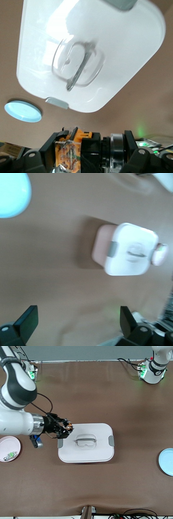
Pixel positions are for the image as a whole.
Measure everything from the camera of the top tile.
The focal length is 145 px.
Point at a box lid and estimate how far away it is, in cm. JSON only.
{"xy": [104, 42], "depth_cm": 26.0}
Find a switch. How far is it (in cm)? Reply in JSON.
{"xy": [74, 147], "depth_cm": 12.9}
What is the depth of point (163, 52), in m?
0.440
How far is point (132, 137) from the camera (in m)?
0.139
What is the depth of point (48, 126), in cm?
87.3
